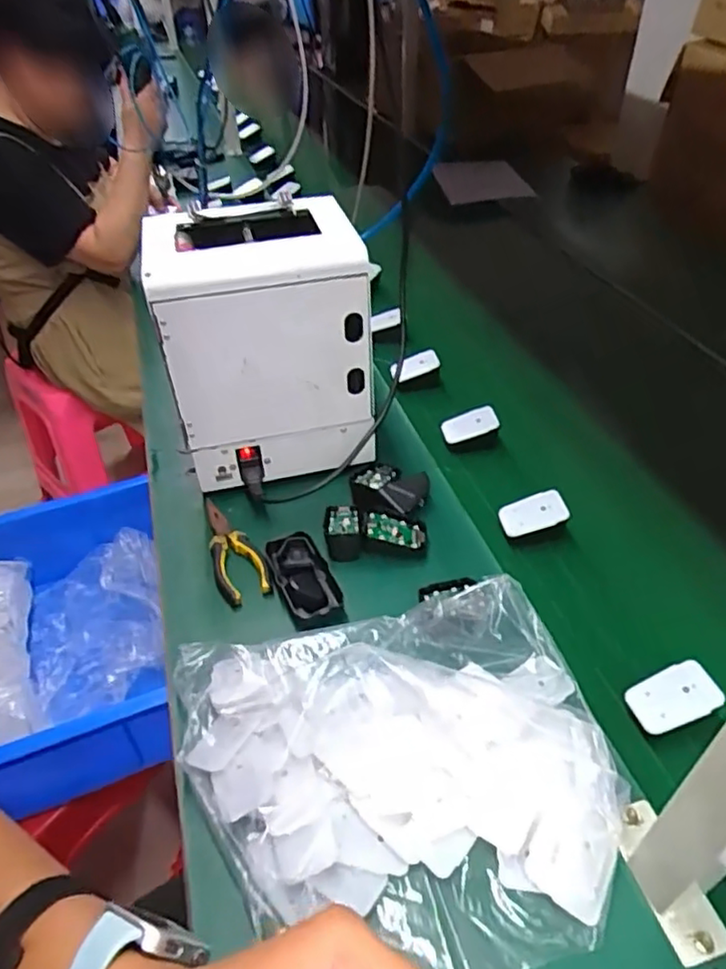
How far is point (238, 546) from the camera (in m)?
0.676
